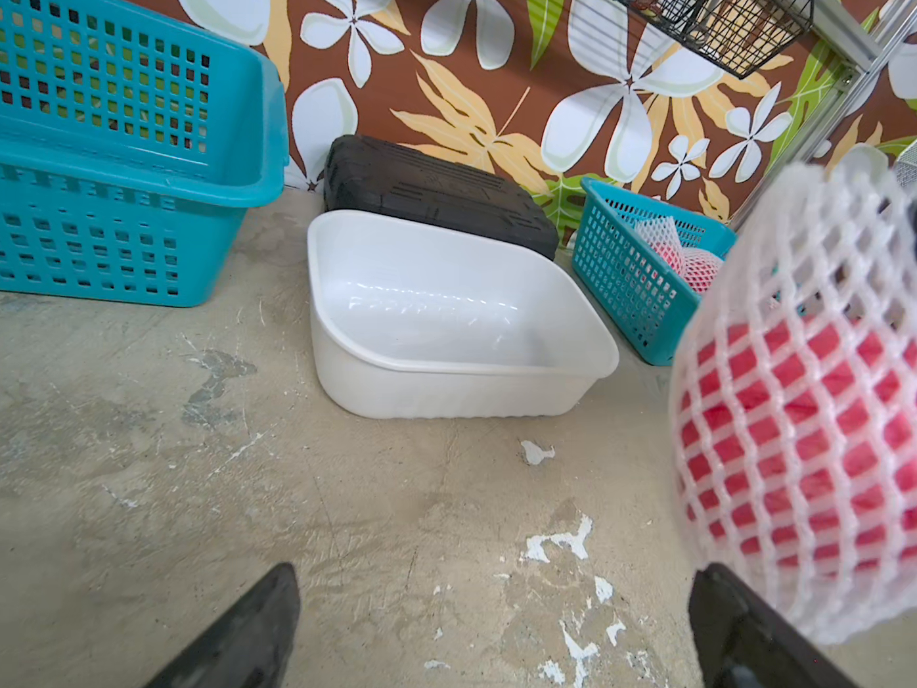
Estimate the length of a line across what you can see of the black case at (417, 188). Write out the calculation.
True size ≈ 23.8 cm
Opposite edges: (326, 168), (546, 217)
Size in pixels = √((546 − 326)² + (217 − 168)²) = 225 px
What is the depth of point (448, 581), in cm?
24.6
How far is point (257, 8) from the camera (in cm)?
39.6
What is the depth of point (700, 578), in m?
0.095
